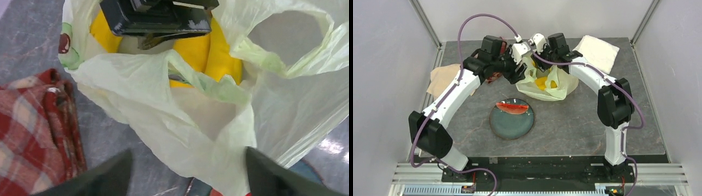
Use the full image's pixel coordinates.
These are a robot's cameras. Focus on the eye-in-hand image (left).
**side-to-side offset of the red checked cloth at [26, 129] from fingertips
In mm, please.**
My estimate is 245 mm left.

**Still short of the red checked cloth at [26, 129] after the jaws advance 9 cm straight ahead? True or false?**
true

